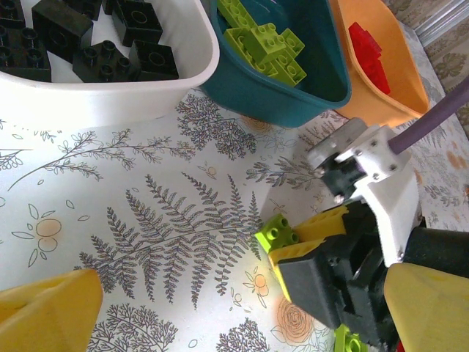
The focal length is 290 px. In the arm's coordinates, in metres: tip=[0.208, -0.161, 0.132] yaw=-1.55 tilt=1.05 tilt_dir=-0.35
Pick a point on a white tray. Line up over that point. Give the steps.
White tray: pixel (67, 103)
Where the gripper would land: (145, 304)
Error right in the picture ≈ -0.071 m
Error up in the picture ≈ 0.094 m
Picture right, in the arm's axes = (cos(yaw), sin(yaw)) = (cos(-1.55), sin(-1.55)) = (0.021, -1.000)
Picture up, in the arm's axes = (-sin(yaw), cos(yaw)) = (1.000, 0.021)
Move = error right × picture right + error up × picture up = -0.071 × (0.021, -1.000) + 0.094 × (1.000, 0.021) = (0.093, 0.073) m
New position = tip + move = (0.208, -0.161) + (0.093, 0.073) = (0.301, -0.088) m
Length of the move = √(0.093² + 0.073²) = 0.118 m
Lined up before the move (within 0.02 m)? 0.118 ≥ 0.02, so no
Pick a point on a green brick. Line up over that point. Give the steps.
Green brick: pixel (264, 44)
Where the gripper would land: (145, 304)
Error right in the picture ≈ 0.072 m
Error up in the picture ≈ 0.241 m
Picture right, in the arm's axes = (cos(yaw), sin(yaw)) = (cos(-1.55), sin(-1.55)) = (0.021, -1.000)
Picture up, in the arm's axes = (-sin(yaw), cos(yaw)) = (1.000, 0.021)
Move = error right × picture right + error up × picture up = 0.072 × (0.021, -1.000) + 0.241 × (1.000, 0.021) = (0.243, -0.067) m
New position = tip + move = (0.208, -0.161) + (0.243, -0.067) = (0.451, -0.228) m
Length of the move = √(0.243² + (-0.067)²) = 0.252 m
Lined up before the move (within 0.02 m)? 0.252 ≥ 0.02, so no
